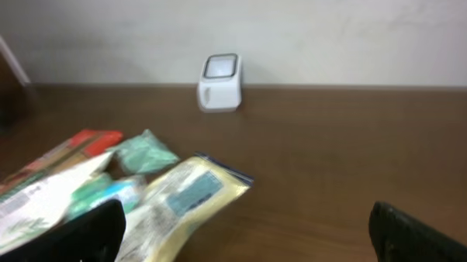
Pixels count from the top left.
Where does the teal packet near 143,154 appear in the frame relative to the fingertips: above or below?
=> Above.
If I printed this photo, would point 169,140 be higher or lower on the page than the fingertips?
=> Higher.
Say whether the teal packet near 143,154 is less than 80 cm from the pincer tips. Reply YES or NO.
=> YES.
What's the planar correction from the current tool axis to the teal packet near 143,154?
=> Left 16.2 cm and down 14.0 cm.
